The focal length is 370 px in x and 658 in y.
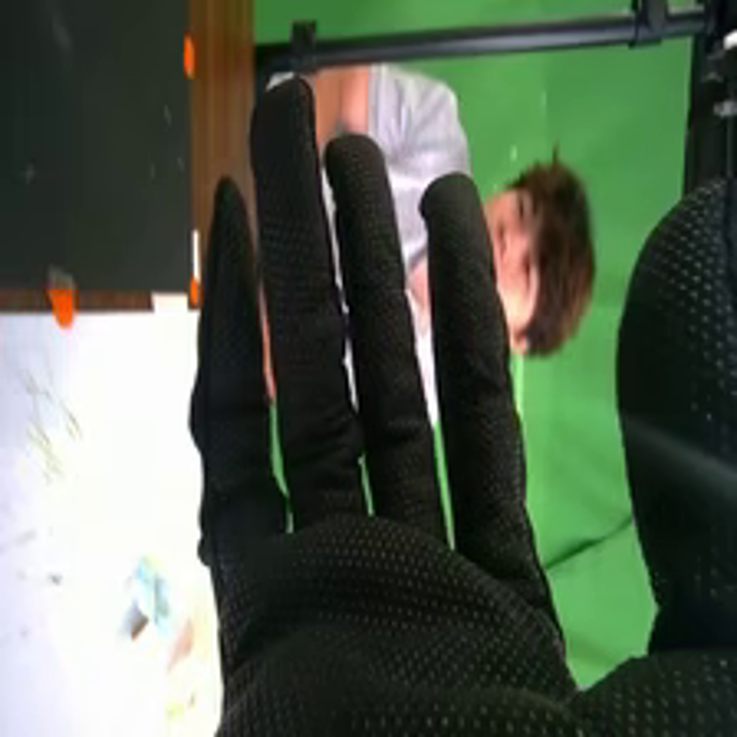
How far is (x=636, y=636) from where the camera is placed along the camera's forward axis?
1.482m

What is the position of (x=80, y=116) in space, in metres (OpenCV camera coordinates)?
(-0.176, -0.084, 0.222)

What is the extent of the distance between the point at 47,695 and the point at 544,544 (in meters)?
1.643

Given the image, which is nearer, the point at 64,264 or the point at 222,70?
the point at 64,264

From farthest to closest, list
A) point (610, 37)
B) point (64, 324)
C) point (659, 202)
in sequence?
point (659, 202), point (610, 37), point (64, 324)

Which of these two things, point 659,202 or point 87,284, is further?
point 659,202

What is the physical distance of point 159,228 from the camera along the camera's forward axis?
0.948 ft

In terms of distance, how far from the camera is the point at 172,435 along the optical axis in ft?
0.987

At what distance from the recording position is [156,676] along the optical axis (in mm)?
280

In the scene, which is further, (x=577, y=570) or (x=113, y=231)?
(x=577, y=570)

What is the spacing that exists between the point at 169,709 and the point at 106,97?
259 millimetres

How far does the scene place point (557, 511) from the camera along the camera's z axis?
5.004 ft

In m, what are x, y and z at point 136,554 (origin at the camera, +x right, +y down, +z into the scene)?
(-0.167, 0.075, 0.262)

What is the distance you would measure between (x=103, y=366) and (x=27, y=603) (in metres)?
0.083

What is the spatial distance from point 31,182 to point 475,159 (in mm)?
1416

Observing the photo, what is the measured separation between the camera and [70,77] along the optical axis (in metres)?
0.215

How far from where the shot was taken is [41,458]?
0.198 meters

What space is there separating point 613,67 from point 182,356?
64.08 inches

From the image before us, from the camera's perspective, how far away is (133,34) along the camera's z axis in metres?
0.262

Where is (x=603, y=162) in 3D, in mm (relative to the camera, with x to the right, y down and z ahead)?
(879, -434, 1399)

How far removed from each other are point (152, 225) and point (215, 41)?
5.94 inches

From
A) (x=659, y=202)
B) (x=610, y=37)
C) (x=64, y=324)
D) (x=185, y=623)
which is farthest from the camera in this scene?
(x=659, y=202)

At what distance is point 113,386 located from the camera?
0.802ft
